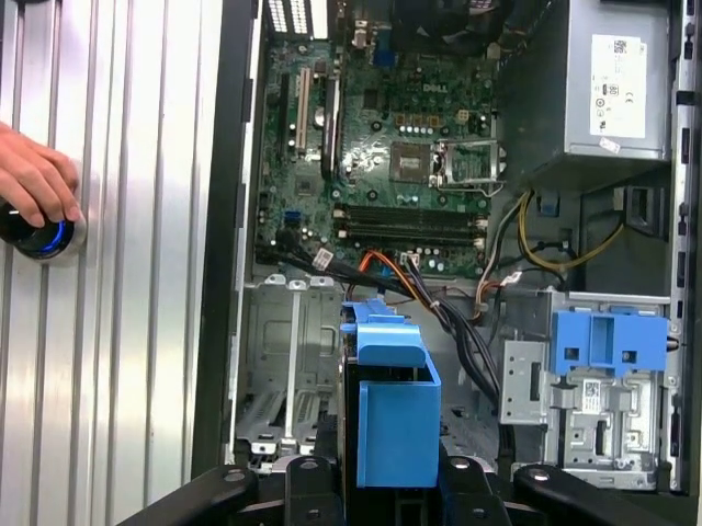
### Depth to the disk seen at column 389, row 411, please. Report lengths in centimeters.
11.1

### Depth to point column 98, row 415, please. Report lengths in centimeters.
46.6

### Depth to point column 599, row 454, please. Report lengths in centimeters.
31.5

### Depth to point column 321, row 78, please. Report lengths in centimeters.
45.5

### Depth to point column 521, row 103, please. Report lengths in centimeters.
41.2

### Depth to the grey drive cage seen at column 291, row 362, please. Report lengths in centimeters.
31.9

